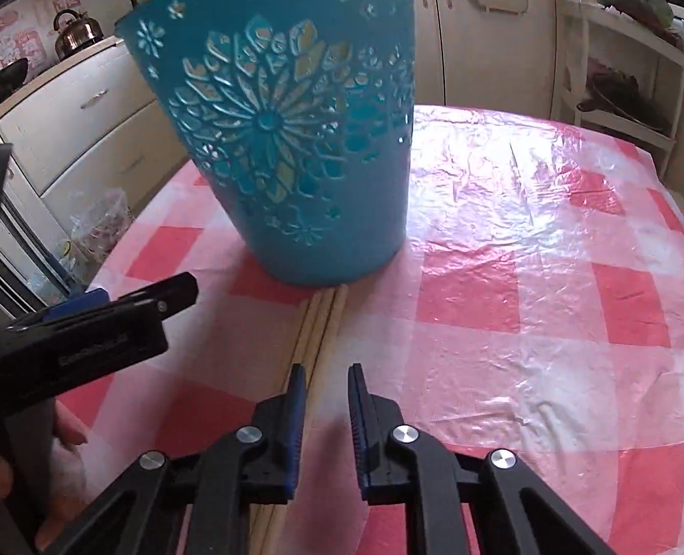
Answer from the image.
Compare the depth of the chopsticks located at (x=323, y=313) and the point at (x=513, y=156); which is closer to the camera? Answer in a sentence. That would be the chopsticks located at (x=323, y=313).
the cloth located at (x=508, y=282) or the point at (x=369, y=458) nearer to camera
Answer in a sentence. That's the point at (x=369, y=458).
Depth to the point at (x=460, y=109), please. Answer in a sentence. It's roughly 306 millimeters from the lens.
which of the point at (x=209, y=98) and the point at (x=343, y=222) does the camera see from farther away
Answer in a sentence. The point at (x=343, y=222) is the farther one.
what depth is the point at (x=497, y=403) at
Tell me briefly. About 118 millimeters.
